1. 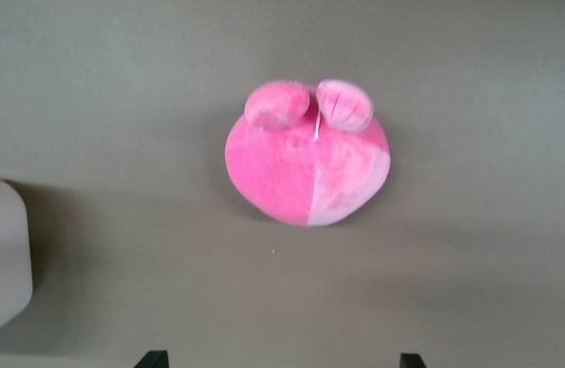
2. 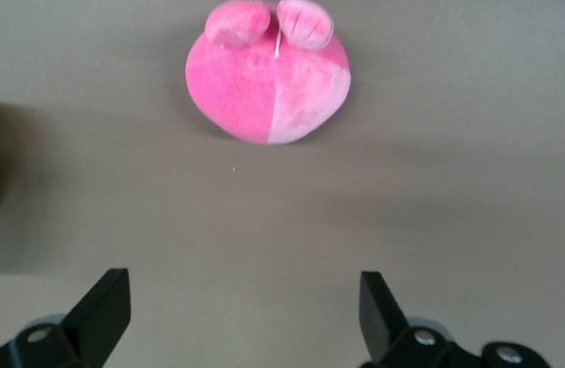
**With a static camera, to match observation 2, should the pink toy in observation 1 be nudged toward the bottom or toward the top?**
toward the top

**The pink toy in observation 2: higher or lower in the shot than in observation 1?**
higher

